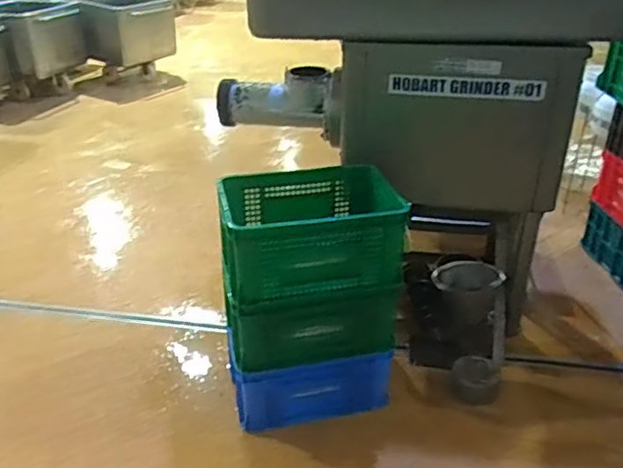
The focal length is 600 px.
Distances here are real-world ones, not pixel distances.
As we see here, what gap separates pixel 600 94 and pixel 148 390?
6.646 ft

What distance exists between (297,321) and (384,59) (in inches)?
32.62

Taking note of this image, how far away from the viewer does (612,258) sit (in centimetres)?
235.8

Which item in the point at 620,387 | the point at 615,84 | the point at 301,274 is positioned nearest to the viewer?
the point at 301,274

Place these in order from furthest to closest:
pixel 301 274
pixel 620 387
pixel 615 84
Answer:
1. pixel 615 84
2. pixel 620 387
3. pixel 301 274

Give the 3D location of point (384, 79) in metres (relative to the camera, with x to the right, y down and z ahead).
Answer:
(0.224, -0.477, 1.854)

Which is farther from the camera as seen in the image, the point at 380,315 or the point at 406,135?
the point at 406,135

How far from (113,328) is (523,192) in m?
1.547

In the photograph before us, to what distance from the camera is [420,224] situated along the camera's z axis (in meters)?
2.359

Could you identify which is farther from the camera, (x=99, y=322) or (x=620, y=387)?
(x=99, y=322)

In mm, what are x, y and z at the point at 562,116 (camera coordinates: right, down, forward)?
(731, -342, 1744)

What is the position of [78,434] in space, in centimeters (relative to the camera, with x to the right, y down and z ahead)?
(-71.4, 61.4, 183.9)

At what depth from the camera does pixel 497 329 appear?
2078 millimetres

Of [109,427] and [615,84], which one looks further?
[615,84]

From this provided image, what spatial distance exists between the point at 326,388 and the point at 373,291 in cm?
36.8

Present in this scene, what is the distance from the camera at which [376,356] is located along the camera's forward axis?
1.866m

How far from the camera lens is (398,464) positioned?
1750 millimetres

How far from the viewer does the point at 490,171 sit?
195.9 cm

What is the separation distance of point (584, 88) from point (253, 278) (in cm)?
166.9

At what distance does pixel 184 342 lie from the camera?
2.270 metres

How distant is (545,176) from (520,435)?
818mm

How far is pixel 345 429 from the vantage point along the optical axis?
1883 millimetres

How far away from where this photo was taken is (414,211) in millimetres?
2153
